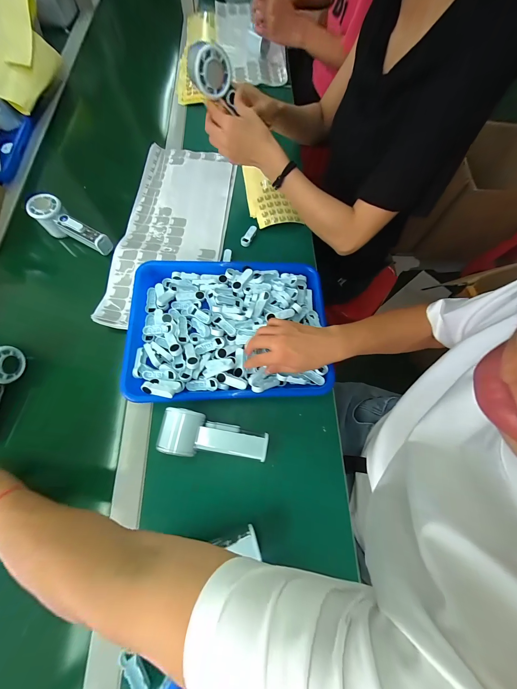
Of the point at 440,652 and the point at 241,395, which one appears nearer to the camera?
the point at 440,652

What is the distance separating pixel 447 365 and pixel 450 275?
1.49m

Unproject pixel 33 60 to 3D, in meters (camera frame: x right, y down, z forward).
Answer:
(-0.503, -0.635, 0.552)

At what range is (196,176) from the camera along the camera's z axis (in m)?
0.56

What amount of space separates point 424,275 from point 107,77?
168.3 centimetres

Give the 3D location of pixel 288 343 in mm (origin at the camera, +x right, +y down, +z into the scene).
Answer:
(41, -1, 341)

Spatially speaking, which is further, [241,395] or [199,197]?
[199,197]

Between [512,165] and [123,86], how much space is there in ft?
5.27

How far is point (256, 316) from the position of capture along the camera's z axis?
1.412ft

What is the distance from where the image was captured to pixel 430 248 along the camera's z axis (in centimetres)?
135.8

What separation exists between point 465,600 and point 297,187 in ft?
1.60

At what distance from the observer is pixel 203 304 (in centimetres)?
44.9

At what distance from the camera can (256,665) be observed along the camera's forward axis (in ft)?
0.40

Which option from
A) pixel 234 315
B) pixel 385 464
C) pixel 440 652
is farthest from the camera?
pixel 234 315

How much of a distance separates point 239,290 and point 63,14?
1.00m

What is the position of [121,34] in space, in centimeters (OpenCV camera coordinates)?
(-48.3, -109.3, 87.2)

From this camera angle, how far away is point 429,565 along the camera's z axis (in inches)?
5.59

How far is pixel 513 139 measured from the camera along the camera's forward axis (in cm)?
99.7

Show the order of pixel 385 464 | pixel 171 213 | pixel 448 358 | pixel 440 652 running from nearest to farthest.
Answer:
pixel 440 652
pixel 448 358
pixel 385 464
pixel 171 213

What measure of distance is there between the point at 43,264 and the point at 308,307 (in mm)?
660

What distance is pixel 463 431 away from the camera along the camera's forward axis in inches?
8.67

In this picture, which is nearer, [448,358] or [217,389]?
[448,358]

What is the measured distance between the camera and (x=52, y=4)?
0.66 m
